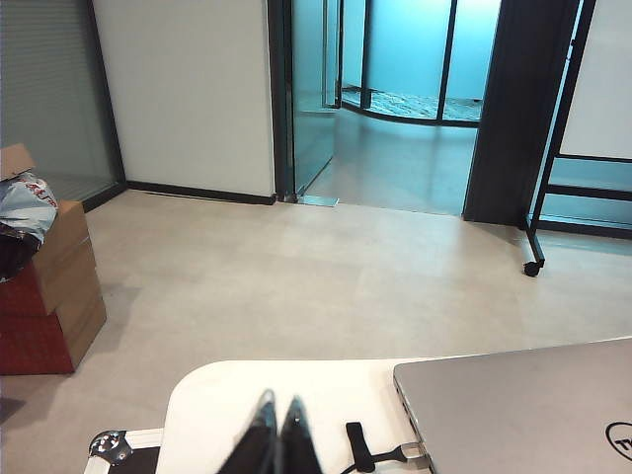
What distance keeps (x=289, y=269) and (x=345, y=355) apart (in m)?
0.585

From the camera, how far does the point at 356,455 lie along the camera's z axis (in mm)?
350

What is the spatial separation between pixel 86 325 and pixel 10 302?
0.262 meters

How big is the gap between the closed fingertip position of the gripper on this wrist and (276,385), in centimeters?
34.5

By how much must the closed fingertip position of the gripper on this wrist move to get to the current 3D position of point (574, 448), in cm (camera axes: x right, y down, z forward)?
(20.0, 12.3, 24.8)

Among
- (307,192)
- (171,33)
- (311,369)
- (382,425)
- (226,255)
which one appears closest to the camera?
(382,425)

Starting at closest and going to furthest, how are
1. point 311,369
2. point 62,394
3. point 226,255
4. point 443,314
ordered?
1. point 311,369
2. point 62,394
3. point 443,314
4. point 226,255

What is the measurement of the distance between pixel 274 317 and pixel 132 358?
1.561 feet

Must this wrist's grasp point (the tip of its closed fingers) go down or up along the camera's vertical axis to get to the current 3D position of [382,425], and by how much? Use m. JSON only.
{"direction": "down", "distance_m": 0.122}

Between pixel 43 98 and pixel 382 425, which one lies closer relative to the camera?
pixel 382 425

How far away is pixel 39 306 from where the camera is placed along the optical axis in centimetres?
122.7

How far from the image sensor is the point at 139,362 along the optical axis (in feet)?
4.618

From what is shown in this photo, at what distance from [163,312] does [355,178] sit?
5.554 feet

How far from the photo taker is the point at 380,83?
134.55 inches

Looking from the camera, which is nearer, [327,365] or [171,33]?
[327,365]

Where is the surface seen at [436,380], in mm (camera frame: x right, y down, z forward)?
(101, 128, 404)

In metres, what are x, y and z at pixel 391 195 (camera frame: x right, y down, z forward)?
(0.406, -0.262, 2.704)

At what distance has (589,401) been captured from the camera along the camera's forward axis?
15.22 inches

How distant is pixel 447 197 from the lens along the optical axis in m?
2.678

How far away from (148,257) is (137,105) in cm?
98.3

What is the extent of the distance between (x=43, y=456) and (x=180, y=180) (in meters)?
1.781

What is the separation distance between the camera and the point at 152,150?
260.1 centimetres

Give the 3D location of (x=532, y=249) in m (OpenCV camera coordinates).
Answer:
(0.906, 0.048, 1.958)

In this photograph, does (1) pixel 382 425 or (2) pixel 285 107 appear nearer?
(1) pixel 382 425

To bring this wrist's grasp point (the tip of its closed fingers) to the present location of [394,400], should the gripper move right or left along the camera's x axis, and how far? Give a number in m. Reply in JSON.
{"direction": "right", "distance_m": 0.073}

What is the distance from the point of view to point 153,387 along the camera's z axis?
4.322 feet

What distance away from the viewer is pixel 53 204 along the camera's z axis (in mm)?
1254
